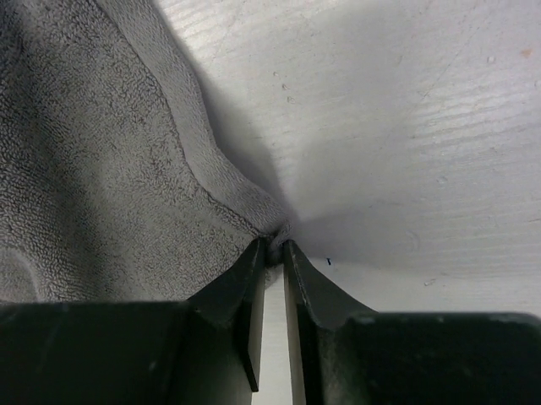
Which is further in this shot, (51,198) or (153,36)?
(51,198)

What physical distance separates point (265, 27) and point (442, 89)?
0.061m

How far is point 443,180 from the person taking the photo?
0.120 metres

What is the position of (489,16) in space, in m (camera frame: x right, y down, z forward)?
(0.061, -0.055, 0.095)

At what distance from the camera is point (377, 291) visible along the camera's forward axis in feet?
0.493

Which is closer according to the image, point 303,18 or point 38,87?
point 303,18

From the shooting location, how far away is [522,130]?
106 mm

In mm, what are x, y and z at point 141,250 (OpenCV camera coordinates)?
(-67, 21, 163)

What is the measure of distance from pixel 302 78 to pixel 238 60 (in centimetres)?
2.4

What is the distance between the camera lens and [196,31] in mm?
116

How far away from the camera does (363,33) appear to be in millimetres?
104

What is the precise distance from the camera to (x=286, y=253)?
5.19 inches

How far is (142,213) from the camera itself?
0.153 meters

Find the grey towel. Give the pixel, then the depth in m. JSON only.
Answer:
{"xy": [101, 169], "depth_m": 0.146}

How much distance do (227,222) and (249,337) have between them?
6.9 centimetres

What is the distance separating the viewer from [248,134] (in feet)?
0.425

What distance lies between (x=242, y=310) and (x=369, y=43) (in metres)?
0.090

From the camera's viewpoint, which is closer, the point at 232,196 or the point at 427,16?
the point at 427,16
